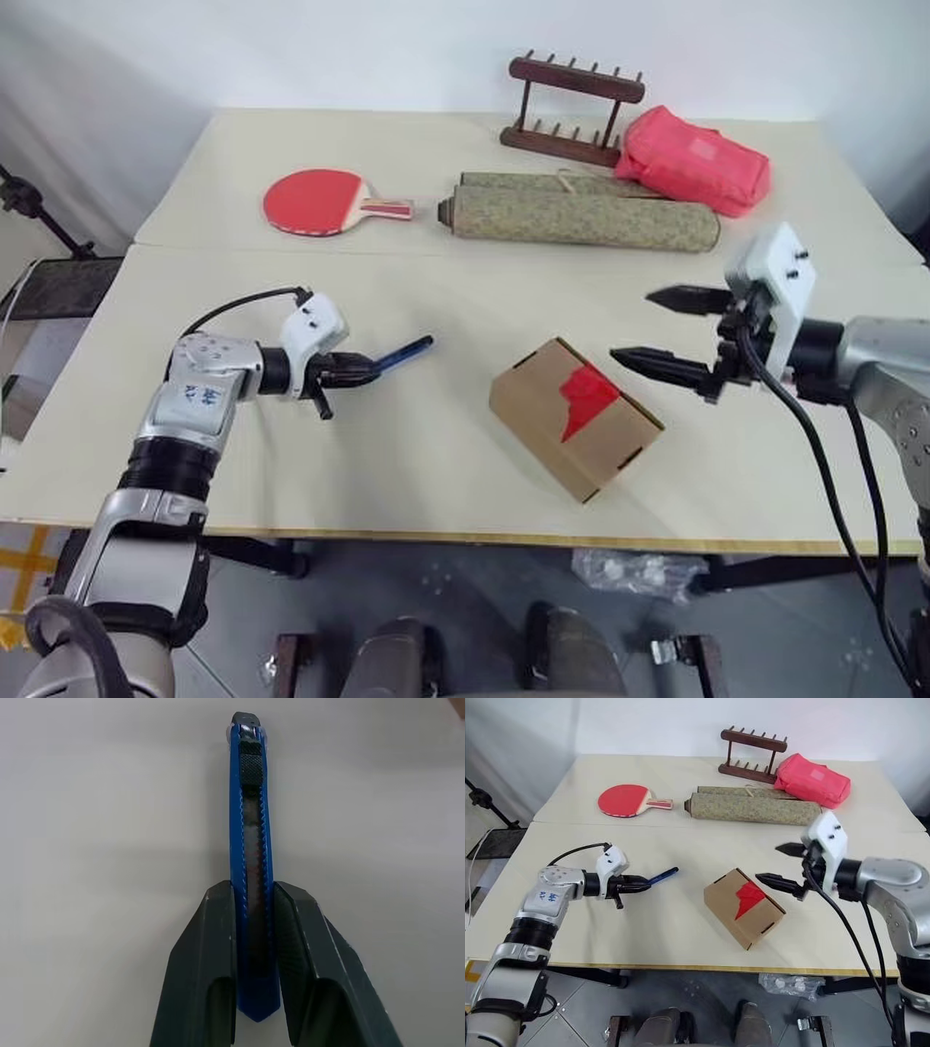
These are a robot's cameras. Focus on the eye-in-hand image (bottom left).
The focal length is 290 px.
the cutter at (250, 843) real width = 1.4 cm
the cutter at (250, 843) depth from viewpoint = 9.8 cm
